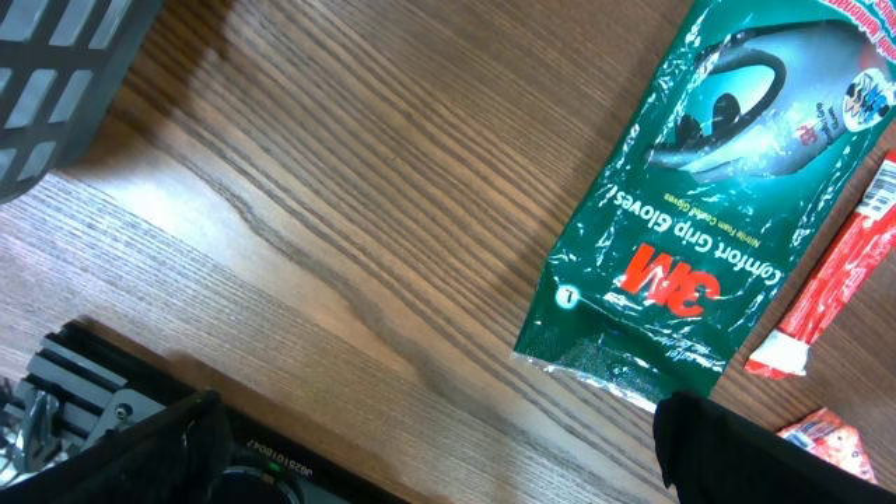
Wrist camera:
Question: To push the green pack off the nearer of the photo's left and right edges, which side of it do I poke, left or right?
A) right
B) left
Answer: B) left

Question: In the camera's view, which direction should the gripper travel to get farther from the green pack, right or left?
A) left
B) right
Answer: A) left

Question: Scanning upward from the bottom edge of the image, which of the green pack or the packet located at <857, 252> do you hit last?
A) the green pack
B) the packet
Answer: A) the green pack

